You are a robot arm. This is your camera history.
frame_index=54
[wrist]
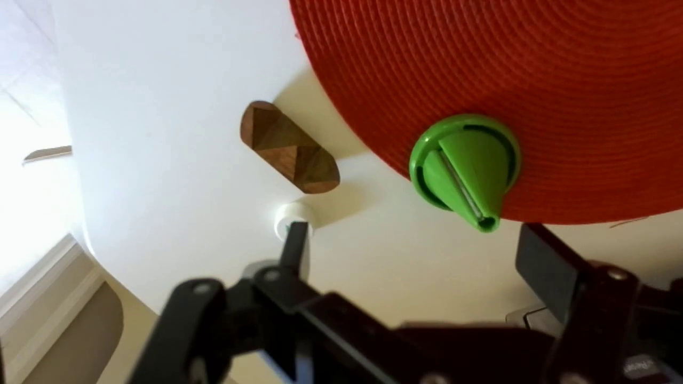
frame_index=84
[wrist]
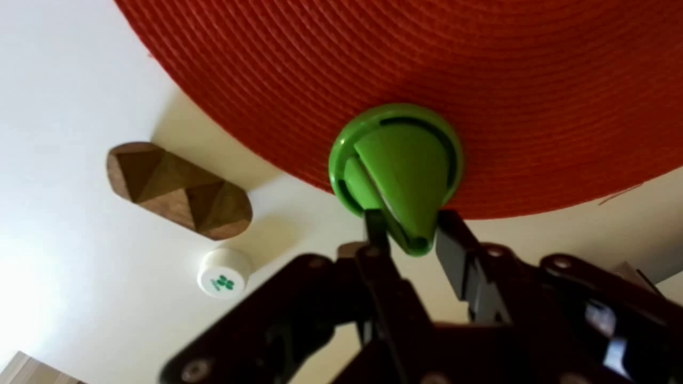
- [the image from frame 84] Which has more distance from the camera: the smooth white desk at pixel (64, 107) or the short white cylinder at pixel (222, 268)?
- The short white cylinder, by depth.
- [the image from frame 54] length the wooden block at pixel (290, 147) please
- Somewhere around 74 mm.
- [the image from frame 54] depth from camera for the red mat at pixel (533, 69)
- I'd say 230 mm.
